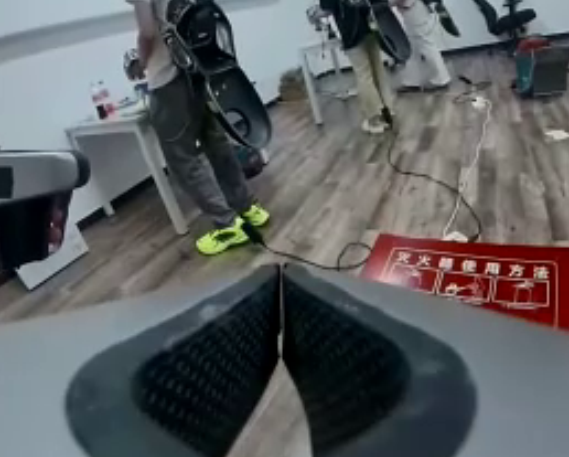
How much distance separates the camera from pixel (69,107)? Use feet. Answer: About 6.8 ft.
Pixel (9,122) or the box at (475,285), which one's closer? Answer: The box at (475,285).
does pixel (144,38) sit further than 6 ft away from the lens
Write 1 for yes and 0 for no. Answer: 0
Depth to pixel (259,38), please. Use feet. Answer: About 11.6 ft.
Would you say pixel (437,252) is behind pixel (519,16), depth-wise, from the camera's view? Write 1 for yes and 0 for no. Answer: 0
